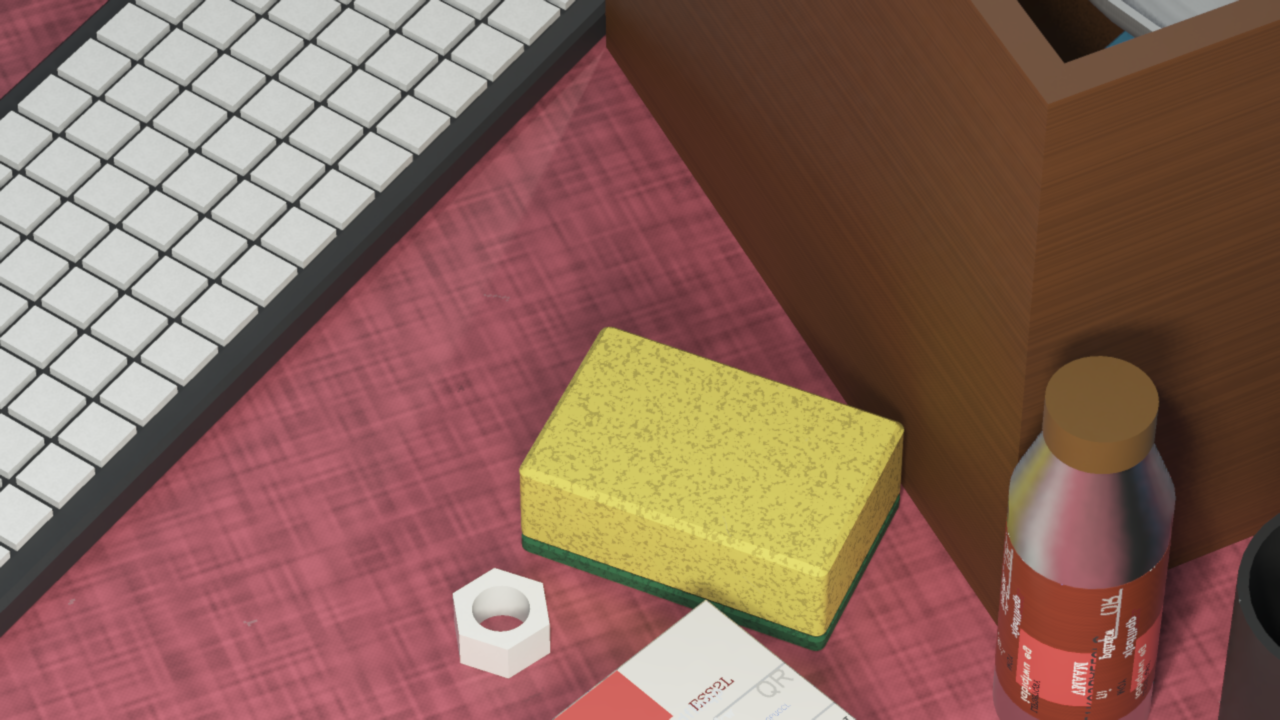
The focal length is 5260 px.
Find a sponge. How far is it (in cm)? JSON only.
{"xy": [711, 487], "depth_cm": 149.0}
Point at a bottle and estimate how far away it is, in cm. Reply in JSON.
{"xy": [1085, 552], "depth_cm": 140.4}
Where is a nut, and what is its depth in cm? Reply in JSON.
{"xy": [497, 601], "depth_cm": 150.2}
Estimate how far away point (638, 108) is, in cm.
163.7
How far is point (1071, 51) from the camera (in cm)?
164.9
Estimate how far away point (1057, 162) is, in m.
1.35
